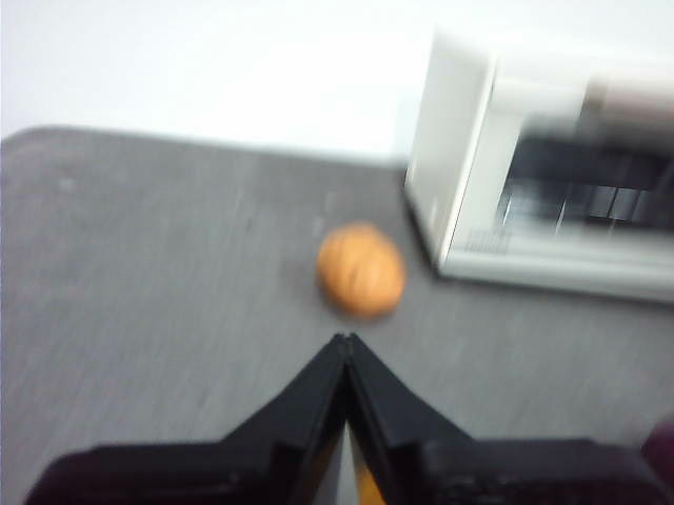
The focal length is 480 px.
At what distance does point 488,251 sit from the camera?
0.44 metres

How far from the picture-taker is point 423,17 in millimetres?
682

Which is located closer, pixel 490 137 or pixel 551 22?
pixel 490 137

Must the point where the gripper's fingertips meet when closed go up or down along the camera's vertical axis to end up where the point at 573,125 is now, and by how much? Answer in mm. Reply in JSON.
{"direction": "up", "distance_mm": 131}

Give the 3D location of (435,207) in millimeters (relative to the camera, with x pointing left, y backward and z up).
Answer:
(-90, -473, 45)

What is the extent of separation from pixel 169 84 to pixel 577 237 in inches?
23.08

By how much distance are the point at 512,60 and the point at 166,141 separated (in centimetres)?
53.0

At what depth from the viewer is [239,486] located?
2.04 inches

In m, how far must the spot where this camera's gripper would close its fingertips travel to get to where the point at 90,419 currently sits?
0.22

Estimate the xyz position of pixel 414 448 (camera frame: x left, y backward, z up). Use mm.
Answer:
(-8, -57, -23)

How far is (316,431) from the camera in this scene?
0.270ft

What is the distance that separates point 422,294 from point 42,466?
309mm

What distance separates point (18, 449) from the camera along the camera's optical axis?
253mm

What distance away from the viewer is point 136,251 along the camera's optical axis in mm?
439

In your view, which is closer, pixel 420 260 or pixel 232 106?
pixel 420 260

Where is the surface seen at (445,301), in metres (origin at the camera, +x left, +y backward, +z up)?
(-0.092, -0.436, -0.044)

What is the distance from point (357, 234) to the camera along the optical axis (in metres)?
0.41

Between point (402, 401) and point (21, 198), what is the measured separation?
0.54 m

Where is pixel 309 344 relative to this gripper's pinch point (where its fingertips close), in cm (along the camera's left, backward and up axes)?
(2.8, -23.7, -3.9)

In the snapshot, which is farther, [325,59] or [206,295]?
[325,59]

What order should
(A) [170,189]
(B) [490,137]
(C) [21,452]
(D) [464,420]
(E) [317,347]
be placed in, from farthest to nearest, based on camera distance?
(A) [170,189], (B) [490,137], (E) [317,347], (D) [464,420], (C) [21,452]

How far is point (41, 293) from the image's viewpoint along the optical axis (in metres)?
0.37

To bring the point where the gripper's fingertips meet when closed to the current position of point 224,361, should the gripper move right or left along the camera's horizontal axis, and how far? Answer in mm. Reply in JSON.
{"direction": "left", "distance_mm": 84}

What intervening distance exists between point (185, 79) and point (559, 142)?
0.54m

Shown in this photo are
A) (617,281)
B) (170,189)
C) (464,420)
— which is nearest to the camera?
(464,420)

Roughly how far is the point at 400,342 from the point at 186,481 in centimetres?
33.3

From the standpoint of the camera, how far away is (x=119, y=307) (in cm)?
36.5
